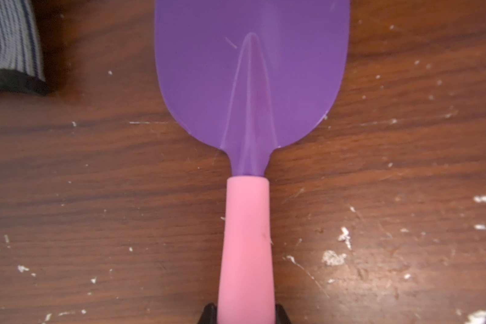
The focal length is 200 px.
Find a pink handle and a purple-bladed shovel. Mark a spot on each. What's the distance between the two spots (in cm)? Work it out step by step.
Pink handle: pixel (246, 303), depth ≈ 7.2 cm
Purple-bladed shovel: pixel (252, 52), depth ≈ 8.3 cm
Gap across the image ≈ 8.9 cm
Depth gap = 8.3 - 7.2 = 1.1 cm
Distance = sqrt(gap across the image^2 + depth gap^2) = sqrt(8.9^2 + 1.1^2) = 9.0 cm
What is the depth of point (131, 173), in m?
0.10
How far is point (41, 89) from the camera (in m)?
0.09
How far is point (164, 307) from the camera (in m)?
0.11
